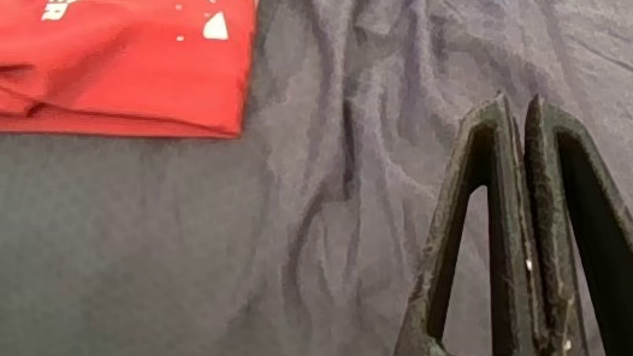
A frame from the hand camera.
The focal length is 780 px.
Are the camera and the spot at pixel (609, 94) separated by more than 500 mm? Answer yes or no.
No.
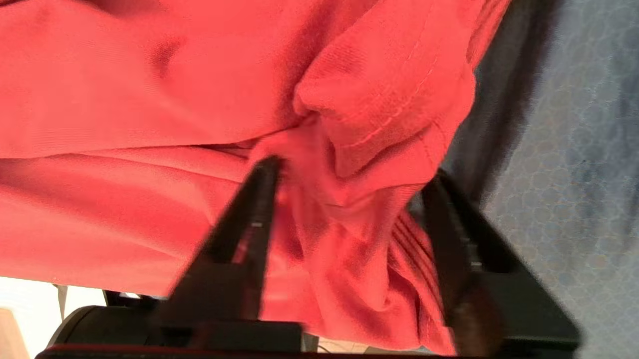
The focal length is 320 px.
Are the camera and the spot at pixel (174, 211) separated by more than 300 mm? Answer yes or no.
No.
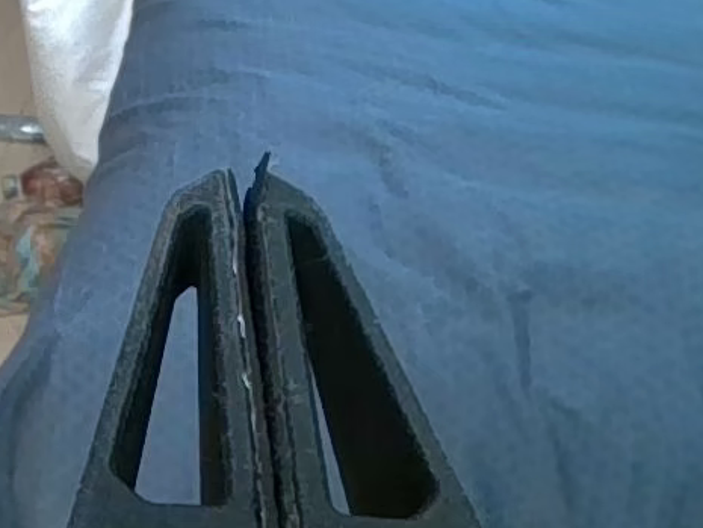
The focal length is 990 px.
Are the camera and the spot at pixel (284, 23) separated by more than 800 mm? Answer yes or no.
No.
